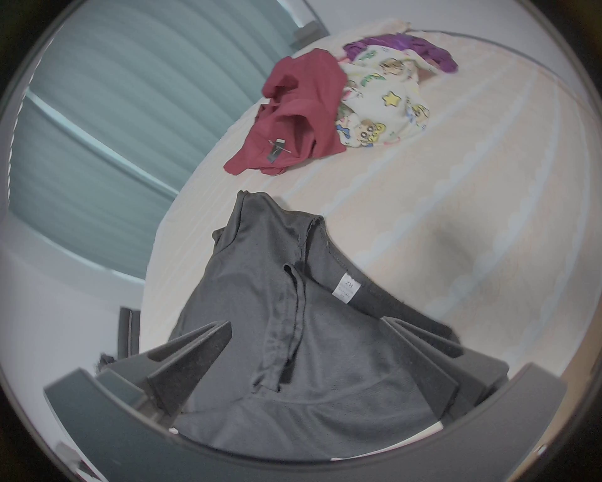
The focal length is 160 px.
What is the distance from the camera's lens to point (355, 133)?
0.188 m

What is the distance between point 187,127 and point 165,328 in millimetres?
1446

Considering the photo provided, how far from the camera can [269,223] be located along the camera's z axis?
0.229 m

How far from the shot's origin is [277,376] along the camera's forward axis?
14.5cm

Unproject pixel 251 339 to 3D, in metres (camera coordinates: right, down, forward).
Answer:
(-0.062, 0.124, 0.183)

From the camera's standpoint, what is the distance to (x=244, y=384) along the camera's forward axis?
16.2cm

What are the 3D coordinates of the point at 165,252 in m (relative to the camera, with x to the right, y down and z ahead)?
(-0.671, 0.053, 0.659)

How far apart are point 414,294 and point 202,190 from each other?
0.744m

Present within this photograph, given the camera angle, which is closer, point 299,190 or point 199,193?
point 299,190

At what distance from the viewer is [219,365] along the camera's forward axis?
19.7cm

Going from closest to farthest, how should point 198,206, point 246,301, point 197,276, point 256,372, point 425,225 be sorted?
point 425,225
point 256,372
point 246,301
point 197,276
point 198,206

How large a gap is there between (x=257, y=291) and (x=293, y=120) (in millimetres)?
232

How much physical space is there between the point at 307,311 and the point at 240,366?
13.1 centimetres

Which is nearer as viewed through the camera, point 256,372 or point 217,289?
point 256,372

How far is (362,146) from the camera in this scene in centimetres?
20.2

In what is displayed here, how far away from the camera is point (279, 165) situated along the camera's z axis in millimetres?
252

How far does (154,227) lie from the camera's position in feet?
4.676

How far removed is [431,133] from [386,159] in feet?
0.247

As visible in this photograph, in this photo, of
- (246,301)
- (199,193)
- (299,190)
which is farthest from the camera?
(199,193)

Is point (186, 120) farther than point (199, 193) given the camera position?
Yes

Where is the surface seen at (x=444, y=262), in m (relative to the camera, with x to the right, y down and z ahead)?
(0.121, 0.018, 0.109)

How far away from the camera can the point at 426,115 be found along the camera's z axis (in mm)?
151
